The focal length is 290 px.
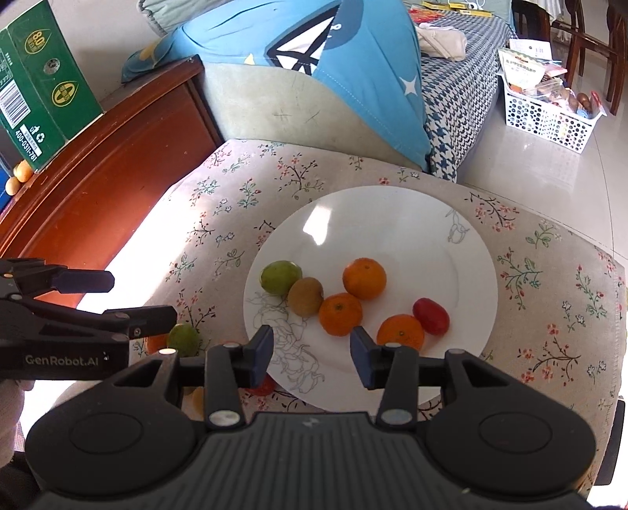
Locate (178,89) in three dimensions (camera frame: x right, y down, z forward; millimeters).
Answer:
(-190, -255, 340)

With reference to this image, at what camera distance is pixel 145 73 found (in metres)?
0.406

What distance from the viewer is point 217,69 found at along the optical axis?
32.8 cm

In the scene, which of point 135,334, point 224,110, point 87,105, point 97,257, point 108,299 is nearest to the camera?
point 135,334

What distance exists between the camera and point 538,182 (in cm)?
68.2

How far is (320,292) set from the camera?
21.6 centimetres

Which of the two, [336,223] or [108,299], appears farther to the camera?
[108,299]

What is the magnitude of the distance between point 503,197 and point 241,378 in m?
0.848

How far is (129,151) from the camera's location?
0.323 m

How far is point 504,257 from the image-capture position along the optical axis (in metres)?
0.212

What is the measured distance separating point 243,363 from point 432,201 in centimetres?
22.4

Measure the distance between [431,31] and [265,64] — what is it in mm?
319

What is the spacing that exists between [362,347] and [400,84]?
24.5cm

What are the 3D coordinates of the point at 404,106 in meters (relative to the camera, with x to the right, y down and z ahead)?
(0.094, -0.155, 0.248)

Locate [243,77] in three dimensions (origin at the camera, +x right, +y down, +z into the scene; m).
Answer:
(-0.086, -0.243, 0.319)

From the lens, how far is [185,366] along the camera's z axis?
0.085 metres

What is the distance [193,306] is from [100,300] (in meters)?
0.169

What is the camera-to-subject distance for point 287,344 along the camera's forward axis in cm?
21.3

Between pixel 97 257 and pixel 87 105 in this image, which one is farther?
pixel 97 257

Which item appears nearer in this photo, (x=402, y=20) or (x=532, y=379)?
(x=532, y=379)

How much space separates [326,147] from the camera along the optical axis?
0.344 meters

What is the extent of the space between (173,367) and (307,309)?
14.3cm

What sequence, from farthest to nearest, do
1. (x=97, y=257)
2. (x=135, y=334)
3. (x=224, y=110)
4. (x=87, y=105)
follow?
(x=224, y=110), (x=97, y=257), (x=87, y=105), (x=135, y=334)
